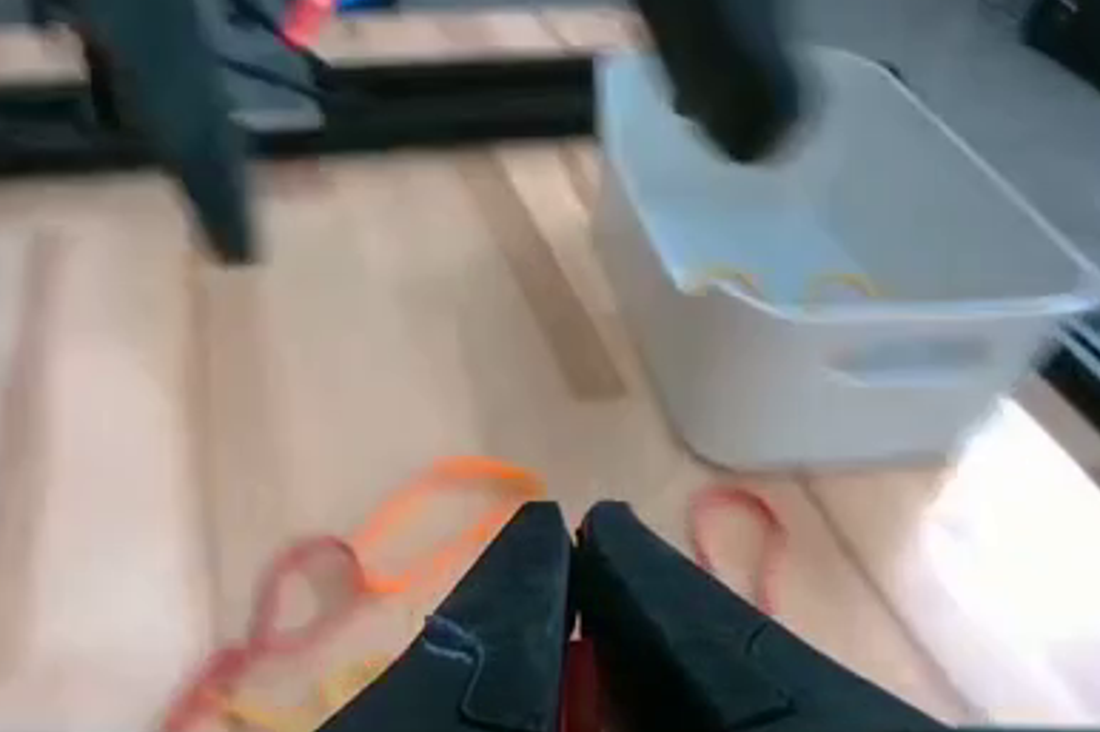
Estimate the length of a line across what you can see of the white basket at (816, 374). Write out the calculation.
Real size ≈ 17.9 cm
Edge pixels: (605, 264), (1075, 250)
Apparent size = √((1075 − 605)² + (264 − 250)²) = 470 px
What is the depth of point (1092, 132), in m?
2.570
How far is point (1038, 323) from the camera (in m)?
0.307
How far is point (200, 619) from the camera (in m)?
0.283
